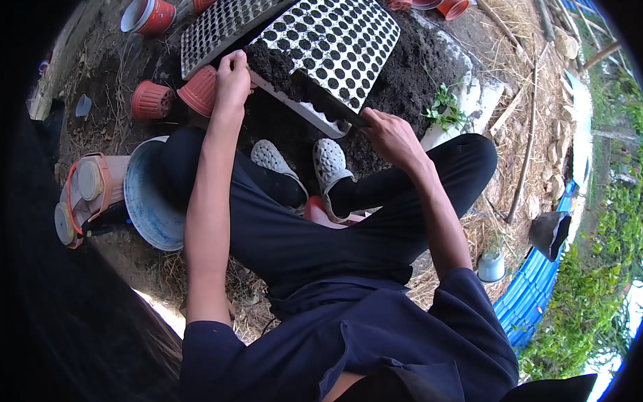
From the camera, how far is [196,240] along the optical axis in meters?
0.276

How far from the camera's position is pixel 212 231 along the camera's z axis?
11.26 inches

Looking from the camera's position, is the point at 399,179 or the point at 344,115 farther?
the point at 399,179

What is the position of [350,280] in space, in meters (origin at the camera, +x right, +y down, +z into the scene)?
(0.058, 0.163, 0.416)

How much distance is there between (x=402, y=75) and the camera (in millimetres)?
590

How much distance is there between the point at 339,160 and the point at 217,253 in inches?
19.84

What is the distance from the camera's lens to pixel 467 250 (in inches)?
13.50

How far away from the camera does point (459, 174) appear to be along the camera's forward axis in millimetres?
387

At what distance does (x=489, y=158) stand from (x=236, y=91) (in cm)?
52.1

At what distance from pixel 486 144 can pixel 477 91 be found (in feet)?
1.946

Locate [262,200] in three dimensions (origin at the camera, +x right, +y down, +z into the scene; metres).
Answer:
(-0.113, -0.001, 0.402)

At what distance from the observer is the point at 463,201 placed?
16.06 inches

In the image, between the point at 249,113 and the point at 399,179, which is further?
the point at 249,113

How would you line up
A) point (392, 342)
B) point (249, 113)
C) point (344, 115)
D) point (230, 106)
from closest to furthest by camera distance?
point (392, 342), point (230, 106), point (344, 115), point (249, 113)

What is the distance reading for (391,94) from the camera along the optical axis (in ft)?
2.024

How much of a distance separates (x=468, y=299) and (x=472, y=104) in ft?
2.821

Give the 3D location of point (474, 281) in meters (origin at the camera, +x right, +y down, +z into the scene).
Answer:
(0.257, 0.136, 0.272)

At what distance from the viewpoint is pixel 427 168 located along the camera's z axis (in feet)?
1.166

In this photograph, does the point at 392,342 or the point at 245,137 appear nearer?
the point at 392,342

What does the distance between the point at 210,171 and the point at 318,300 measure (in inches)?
12.77

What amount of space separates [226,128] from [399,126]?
30.2cm

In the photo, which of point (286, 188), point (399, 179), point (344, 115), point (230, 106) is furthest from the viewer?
point (286, 188)

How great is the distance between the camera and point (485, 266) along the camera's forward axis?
90.3 centimetres
